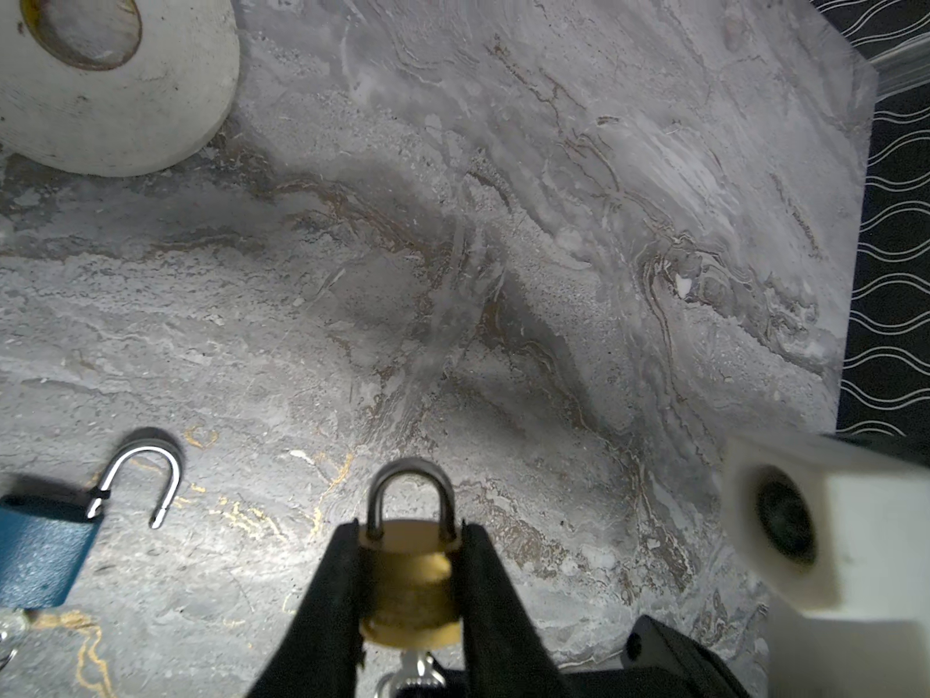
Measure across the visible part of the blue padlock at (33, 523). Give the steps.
True size ≈ 4.1 cm
Edge pixels: (8, 495), (78, 572)
Apparent size = √((78 − 8)² + (572 − 495)²) = 104 px
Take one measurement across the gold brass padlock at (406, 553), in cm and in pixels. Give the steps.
True size ≈ 1.9 cm
Edge pixels: (361, 553), (455, 553)
Apparent size = 455 − 361 = 94 px
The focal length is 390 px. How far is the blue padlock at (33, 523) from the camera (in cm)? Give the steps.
Distance from the camera = focal length × true size ÷ apparent size = 390 × 4.1 ÷ 104 = 15.4 cm
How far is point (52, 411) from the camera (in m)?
0.171
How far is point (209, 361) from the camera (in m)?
0.194
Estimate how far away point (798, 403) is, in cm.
40.9
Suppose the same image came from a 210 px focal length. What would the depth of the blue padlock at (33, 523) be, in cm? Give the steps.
Distance from the camera = focal length × true size ÷ apparent size = 210 × 4.1 ÷ 104 = 8.3 cm
